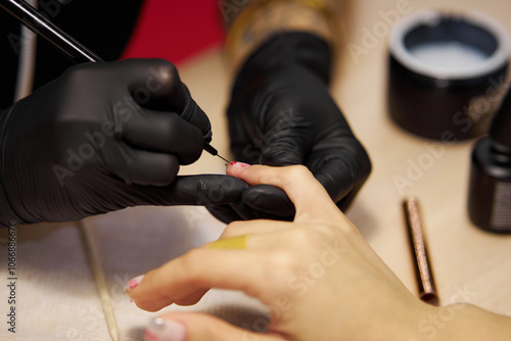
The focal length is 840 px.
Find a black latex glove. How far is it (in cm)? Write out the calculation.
Pixel: (291, 127)
Edge pixels: (285, 33), (291, 218)
Span in pixels = sqrt((291 - 285)**2 + (218 - 33)**2) = 185 px
True span ~ 14.6 cm
Depth = focal length * true span / span in pixels = 840 * 14.6 / 185 = 66.3 cm
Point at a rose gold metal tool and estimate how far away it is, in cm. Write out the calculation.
Pixel: (419, 252)
Edge pixels: (409, 197), (430, 303)
Span in pixels = sqrt((430 - 409)**2 + (303 - 197)**2) = 108 px
True span ~ 8.0 cm
Depth = focal length * true span / span in pixels = 840 * 8.0 / 108 = 62.2 cm
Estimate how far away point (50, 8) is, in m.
0.67
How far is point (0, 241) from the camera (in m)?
0.61
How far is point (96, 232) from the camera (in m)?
0.63
